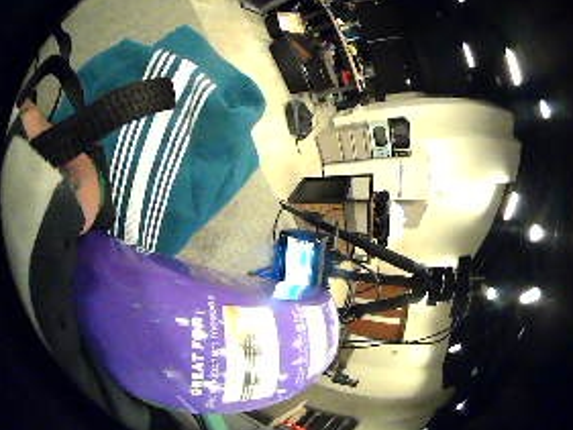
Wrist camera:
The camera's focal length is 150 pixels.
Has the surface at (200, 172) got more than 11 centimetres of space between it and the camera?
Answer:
Yep.
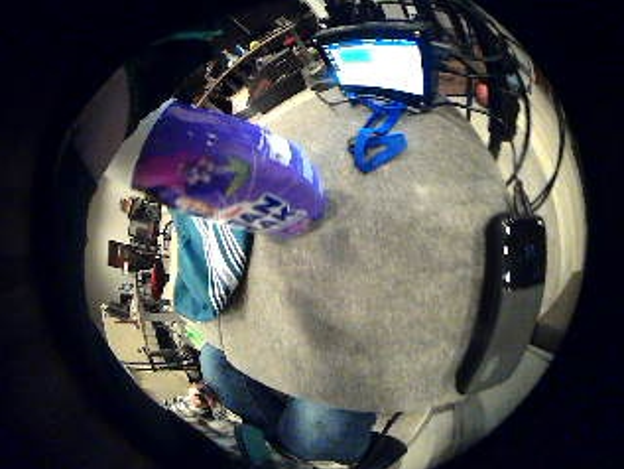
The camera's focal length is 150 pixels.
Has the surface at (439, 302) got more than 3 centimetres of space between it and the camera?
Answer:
Yep.
